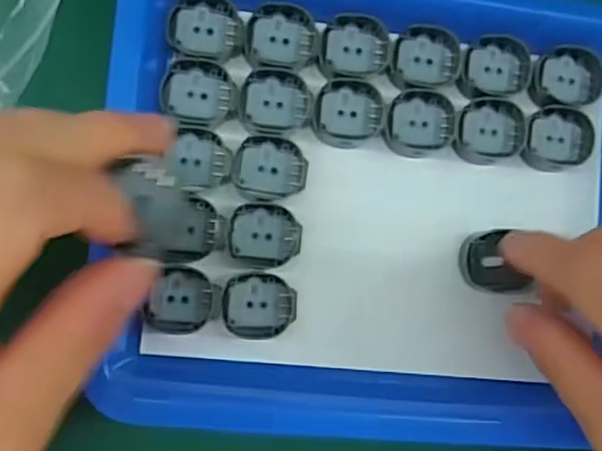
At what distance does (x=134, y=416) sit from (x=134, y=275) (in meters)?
0.08

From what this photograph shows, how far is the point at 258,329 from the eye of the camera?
24.4 cm

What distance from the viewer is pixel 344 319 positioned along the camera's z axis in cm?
25.9

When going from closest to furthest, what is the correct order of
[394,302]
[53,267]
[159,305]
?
[53,267], [159,305], [394,302]

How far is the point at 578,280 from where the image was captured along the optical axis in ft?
0.67

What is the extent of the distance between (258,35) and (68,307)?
135 millimetres

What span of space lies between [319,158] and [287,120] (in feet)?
0.07

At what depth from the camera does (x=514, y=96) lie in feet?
0.87

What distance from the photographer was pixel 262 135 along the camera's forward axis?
0.817ft

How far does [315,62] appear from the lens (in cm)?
25.4

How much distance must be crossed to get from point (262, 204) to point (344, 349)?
6.7 cm

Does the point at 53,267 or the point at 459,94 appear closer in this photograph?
the point at 53,267

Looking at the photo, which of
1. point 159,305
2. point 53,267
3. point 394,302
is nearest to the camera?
point 53,267

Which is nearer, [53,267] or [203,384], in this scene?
[53,267]

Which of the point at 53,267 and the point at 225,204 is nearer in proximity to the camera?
the point at 53,267

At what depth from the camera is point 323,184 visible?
0.858 ft

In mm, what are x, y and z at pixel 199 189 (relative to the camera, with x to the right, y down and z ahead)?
(-38, -14, 242)

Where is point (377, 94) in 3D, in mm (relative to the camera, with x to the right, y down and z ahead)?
(31, -52, 256)

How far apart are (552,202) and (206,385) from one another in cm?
16.0

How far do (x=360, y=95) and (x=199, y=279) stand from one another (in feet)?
0.31

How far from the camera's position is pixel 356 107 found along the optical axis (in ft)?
0.84

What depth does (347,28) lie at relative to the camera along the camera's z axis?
0.839 feet

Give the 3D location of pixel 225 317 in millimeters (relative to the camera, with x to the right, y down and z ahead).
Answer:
(-29, 34, 242)
